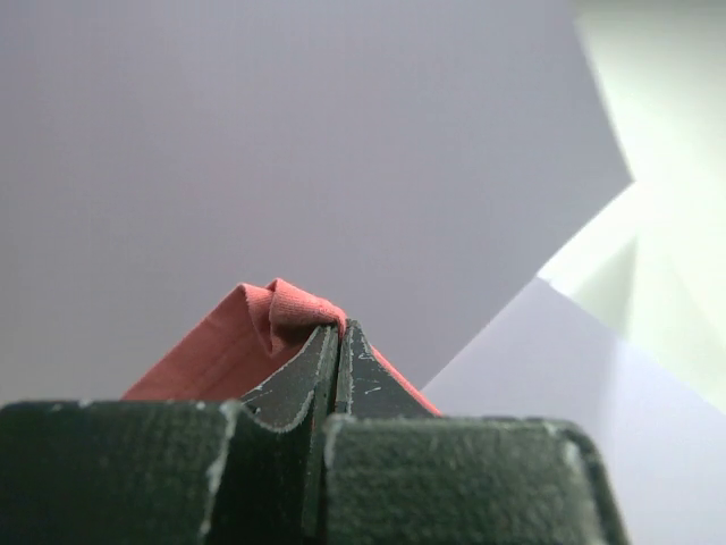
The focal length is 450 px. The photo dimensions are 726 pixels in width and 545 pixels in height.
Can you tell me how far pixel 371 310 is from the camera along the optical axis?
0.98 metres

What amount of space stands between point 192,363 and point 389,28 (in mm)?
677

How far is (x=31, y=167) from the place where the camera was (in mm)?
609

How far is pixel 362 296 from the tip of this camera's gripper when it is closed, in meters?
0.80

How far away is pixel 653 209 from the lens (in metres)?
1.09

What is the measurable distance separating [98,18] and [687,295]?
118.5 cm

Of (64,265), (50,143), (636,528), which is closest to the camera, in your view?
(50,143)

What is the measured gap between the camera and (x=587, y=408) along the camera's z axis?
95.2 centimetres

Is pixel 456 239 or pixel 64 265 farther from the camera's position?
pixel 456 239

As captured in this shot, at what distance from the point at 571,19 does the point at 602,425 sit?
0.80 metres

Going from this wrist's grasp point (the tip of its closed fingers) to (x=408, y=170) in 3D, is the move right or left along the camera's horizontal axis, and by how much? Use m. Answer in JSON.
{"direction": "right", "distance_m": 0.096}

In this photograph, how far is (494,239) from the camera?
1018mm

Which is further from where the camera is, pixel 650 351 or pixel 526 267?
pixel 526 267

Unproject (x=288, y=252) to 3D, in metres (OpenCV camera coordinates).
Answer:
(-0.136, -0.043, 0.829)

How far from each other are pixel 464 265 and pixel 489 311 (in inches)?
7.34

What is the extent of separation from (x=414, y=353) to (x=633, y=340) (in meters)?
0.49

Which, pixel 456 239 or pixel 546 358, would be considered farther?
pixel 546 358

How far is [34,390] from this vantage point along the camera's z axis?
764 mm

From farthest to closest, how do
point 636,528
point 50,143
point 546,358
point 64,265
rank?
point 546,358, point 636,528, point 64,265, point 50,143

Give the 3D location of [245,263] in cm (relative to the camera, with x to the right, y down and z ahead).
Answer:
(-21.0, -2.1, 80.6)

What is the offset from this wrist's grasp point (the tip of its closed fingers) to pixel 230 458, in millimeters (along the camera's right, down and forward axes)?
(-5, -2, -112)

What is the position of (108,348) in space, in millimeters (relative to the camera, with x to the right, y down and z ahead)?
(-449, 128, 780)

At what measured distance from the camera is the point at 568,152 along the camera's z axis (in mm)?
980

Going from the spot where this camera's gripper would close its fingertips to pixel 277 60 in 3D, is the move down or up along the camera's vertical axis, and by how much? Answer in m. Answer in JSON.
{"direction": "up", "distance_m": 0.340}

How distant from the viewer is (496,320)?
1165 mm

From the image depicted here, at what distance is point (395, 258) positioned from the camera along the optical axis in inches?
36.80

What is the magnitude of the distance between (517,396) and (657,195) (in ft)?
2.01
